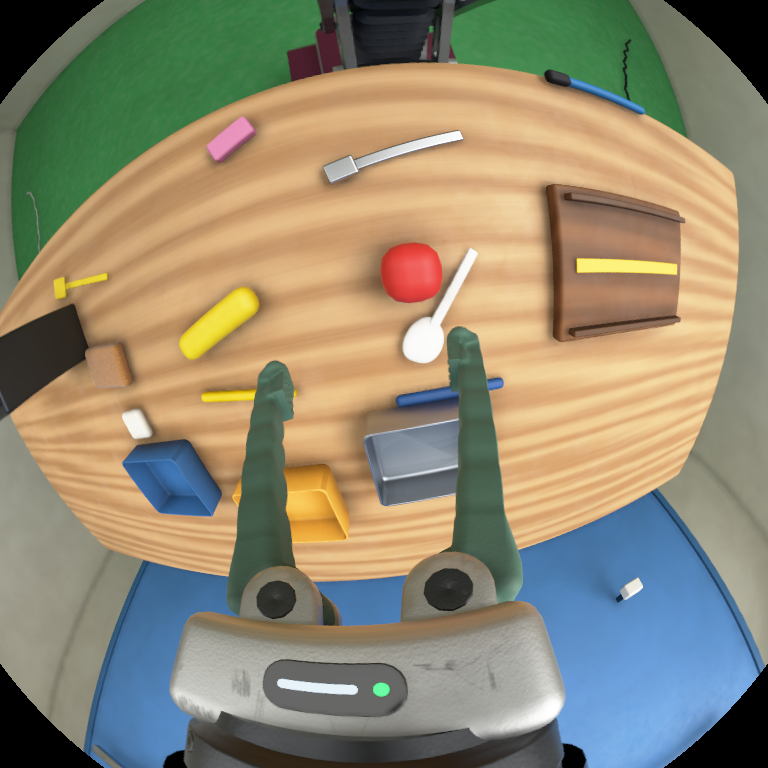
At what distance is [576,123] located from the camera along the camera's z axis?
177 mm

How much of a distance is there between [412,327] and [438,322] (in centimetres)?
2.7

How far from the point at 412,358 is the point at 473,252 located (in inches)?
4.96

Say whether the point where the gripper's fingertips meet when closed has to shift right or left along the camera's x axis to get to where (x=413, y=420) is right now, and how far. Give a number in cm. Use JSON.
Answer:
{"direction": "right", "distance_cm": 4.1}

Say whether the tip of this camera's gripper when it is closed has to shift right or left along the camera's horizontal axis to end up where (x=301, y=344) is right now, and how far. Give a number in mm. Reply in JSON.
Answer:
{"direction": "left", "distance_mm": 77}

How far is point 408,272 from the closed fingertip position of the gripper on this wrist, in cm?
9.3

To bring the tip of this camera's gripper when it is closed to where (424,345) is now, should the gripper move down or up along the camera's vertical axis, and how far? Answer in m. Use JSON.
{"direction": "up", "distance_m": 0.025}

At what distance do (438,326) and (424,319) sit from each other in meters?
0.016

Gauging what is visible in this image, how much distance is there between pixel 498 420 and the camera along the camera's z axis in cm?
35.1

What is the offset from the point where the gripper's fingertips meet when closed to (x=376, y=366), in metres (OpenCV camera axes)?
(0.002, -0.005, 0.136)

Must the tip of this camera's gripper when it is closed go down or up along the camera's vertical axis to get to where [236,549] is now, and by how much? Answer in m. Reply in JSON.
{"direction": "down", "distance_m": 0.057}

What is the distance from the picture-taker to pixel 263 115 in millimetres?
177

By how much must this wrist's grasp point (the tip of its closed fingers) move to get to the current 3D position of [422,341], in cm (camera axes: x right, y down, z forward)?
(4.9, -2.8, 11.1)

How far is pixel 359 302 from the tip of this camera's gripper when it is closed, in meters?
0.125

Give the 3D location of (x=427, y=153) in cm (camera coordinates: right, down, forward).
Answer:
(4.2, -22.0, 21.0)

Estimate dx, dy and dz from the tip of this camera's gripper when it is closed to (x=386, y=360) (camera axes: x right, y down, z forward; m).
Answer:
(0.013, -0.011, 0.134)

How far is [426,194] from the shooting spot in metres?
0.230

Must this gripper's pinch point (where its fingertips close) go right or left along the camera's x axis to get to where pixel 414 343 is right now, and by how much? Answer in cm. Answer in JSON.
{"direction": "right", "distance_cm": 4.1}

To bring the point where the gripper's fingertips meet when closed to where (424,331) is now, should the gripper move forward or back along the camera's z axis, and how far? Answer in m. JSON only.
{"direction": "forward", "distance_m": 0.108}

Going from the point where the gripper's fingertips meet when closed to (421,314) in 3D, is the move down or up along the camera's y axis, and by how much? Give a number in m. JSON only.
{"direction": "up", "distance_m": 0.057}
